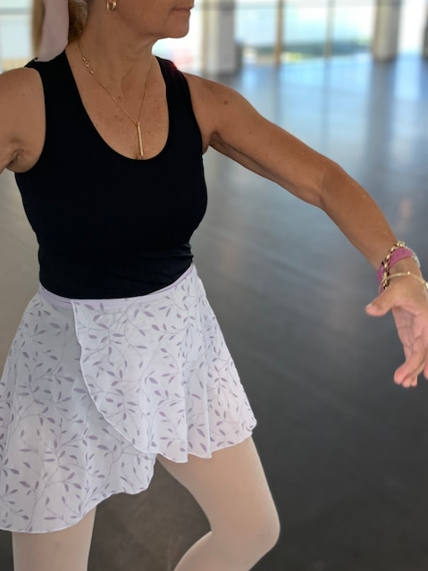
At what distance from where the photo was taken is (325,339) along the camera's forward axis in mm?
3338

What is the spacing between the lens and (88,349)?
1178mm

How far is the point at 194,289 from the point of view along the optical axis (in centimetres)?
129

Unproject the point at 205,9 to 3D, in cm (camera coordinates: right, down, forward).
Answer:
(-14, -429, 1197)

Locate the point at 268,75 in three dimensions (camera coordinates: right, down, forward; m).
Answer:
(0.82, -3.17, 11.72)

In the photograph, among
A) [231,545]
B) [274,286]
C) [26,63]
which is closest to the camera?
[26,63]

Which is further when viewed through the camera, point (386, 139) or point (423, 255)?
point (386, 139)

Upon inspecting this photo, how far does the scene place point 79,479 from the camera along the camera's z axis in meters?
1.22

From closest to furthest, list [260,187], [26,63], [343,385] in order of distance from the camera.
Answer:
[26,63], [343,385], [260,187]

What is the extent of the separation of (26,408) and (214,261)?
294 cm

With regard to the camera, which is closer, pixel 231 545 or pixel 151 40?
pixel 151 40

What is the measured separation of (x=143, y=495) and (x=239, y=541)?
96 cm

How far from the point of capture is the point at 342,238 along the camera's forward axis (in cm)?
455

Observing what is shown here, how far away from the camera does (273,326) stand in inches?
134

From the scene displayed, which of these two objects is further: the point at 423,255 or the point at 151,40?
the point at 423,255

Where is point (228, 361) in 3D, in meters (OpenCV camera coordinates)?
(0.02, 0.13, 1.39)

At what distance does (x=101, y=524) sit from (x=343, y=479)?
752 mm

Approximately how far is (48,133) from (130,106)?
0.47ft

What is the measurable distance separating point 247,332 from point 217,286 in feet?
1.68

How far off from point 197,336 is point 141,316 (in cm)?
13

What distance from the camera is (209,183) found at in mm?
5523

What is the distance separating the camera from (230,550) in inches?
55.5

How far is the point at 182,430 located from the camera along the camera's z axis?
4.19 ft
